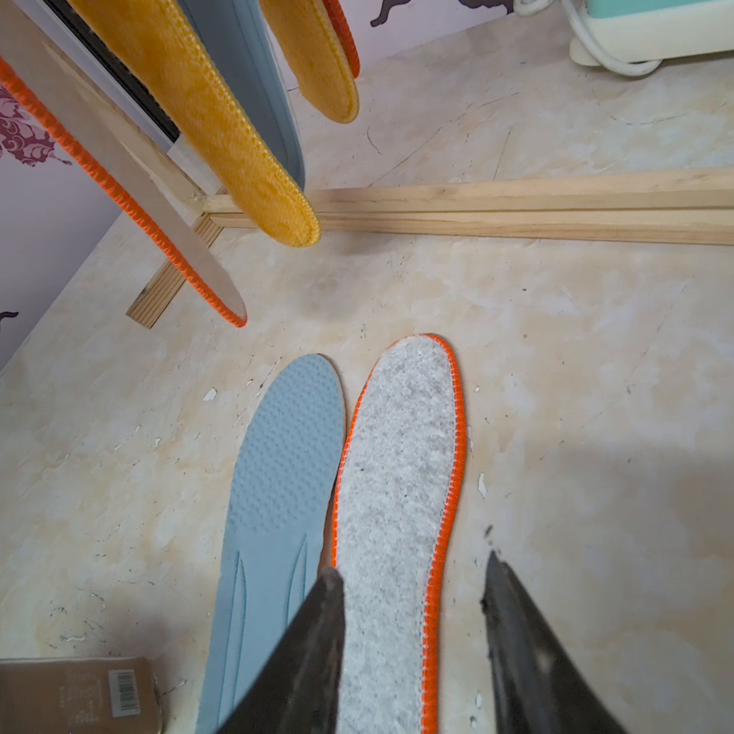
how far r the fingers from the grey-blue insole near (290,449)

18.8 cm.

